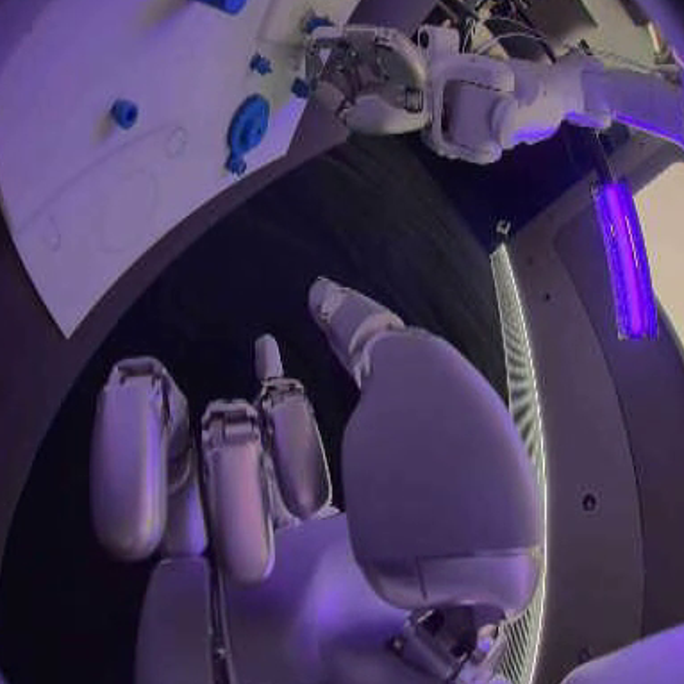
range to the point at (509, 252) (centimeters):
216
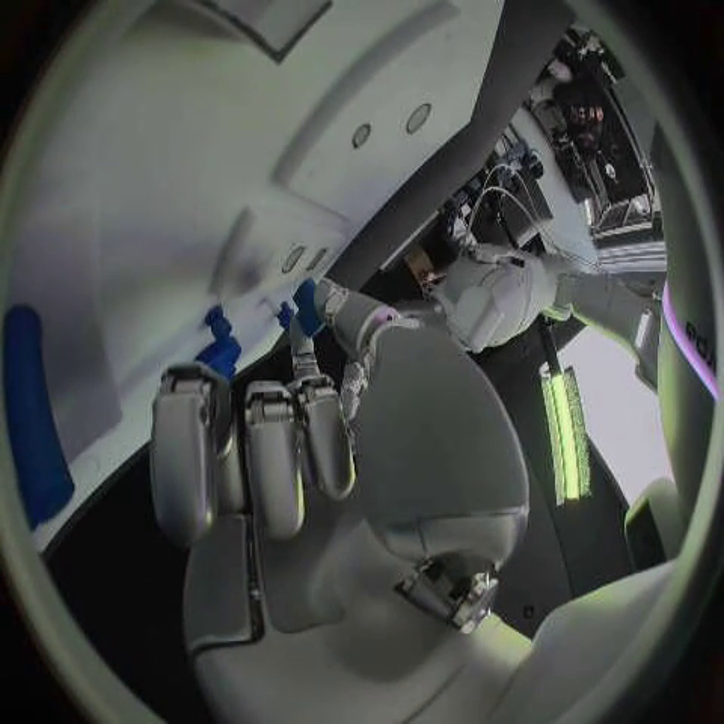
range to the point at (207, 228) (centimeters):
7
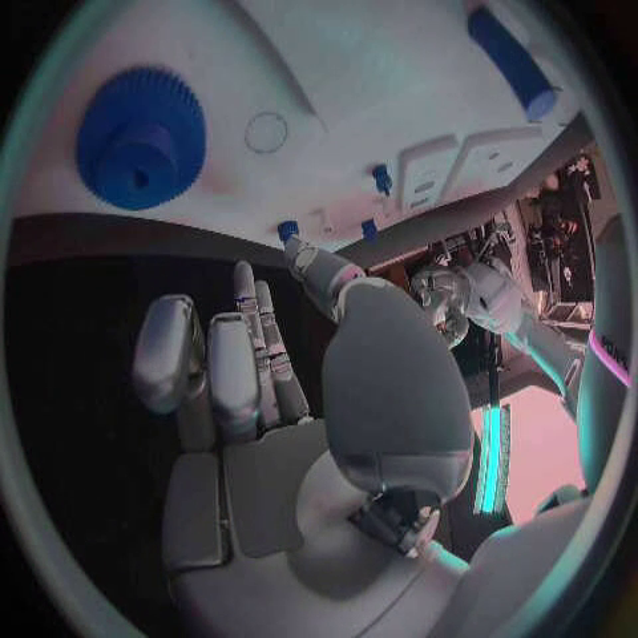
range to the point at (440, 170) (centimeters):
13
